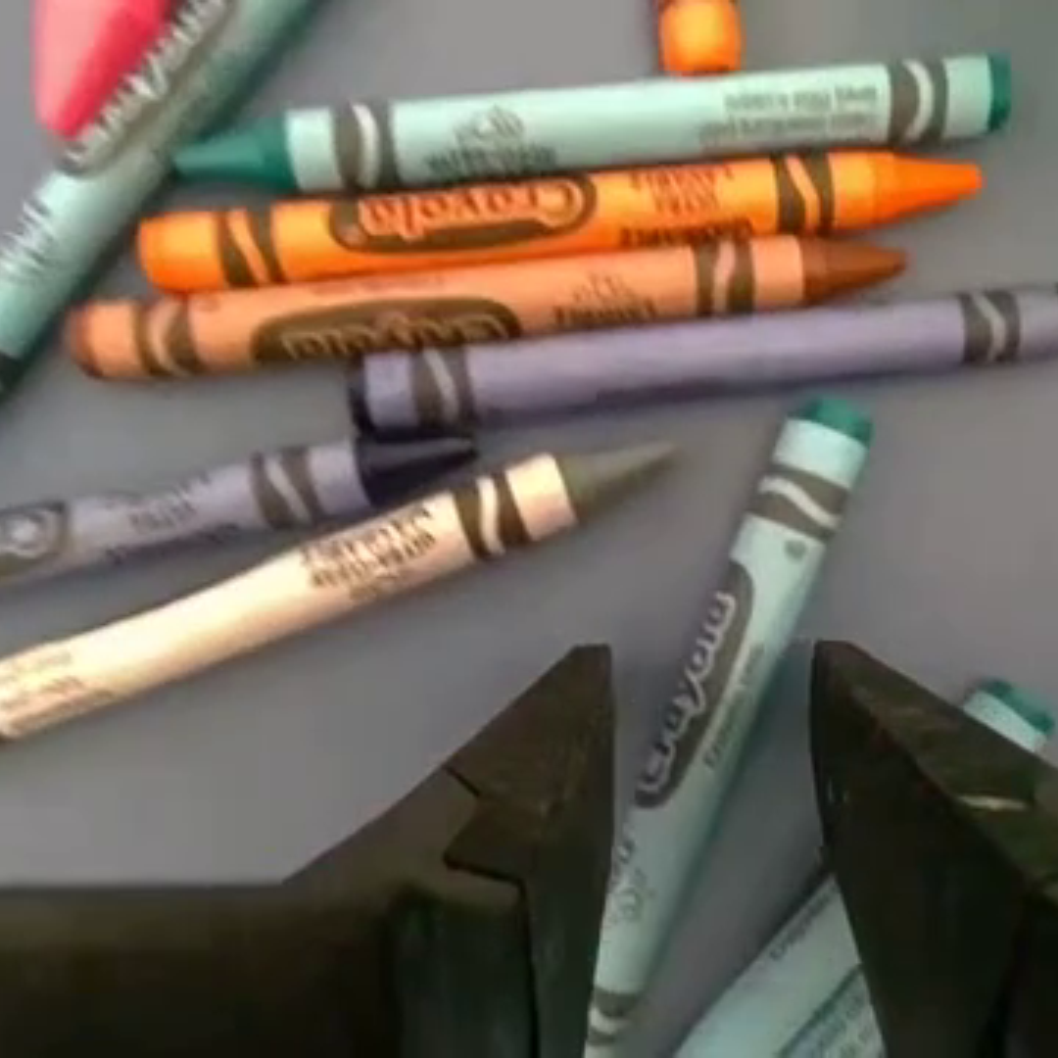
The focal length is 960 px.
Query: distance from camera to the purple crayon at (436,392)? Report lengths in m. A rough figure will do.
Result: 0.10
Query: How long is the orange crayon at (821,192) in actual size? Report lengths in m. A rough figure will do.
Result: 0.09
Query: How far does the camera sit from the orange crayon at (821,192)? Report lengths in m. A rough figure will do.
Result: 0.10
